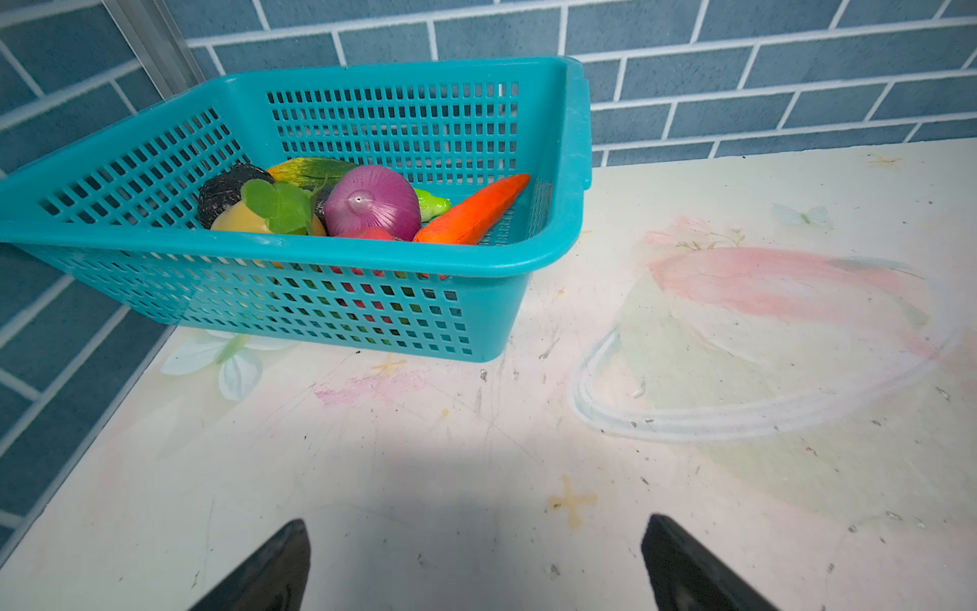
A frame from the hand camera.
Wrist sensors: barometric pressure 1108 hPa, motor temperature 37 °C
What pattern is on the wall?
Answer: The wall has a blue-gray brick pattern with white lines.
How far off is the orange carrot located at [471, 212] from the fingertips in each gripper direction?
Answer: Left by 0.0 cm, up by 4.5 cm, forward by 23.1 cm
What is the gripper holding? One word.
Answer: Nothing
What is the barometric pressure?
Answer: The barometric pressure is 1108 hPa.
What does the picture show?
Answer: A robot gripper's view of a teal plastic basket of colorful vegetable-like items on a worn, pale surface in front of a wall.
